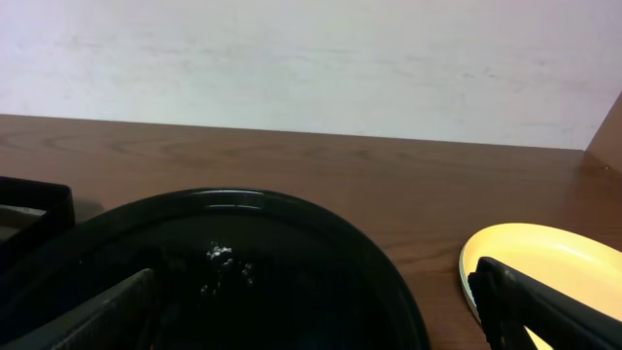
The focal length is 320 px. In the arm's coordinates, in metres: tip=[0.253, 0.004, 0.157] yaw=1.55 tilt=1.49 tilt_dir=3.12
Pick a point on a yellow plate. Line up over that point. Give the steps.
Yellow plate: at (558, 257)
Spot straight below the gripper: below the image
Error right in the image ≈ 0.280 m
Error up in the image ≈ 0.191 m
Image right, in the arm's axes = (cos(yaw), sin(yaw)) = (cos(1.55), sin(1.55)) = (0.021, 1.000)
Image up, in the arm's axes = (-sin(yaw), cos(yaw)) = (-1.000, 0.021)
Move = error right × image right + error up × image up = 0.280 × (0.021, 1.000) + 0.191 × (-1.000, 0.021) = (-0.185, 0.284) m
Target = tip + move = (0.253, 0.004) + (-0.185, 0.284) = (0.068, 0.288) m
Distance to move = √((-0.185)² + 0.284²) = 0.339 m
Lined up to begin with (within 0.02 m)? 0.339 ≥ 0.02, so no
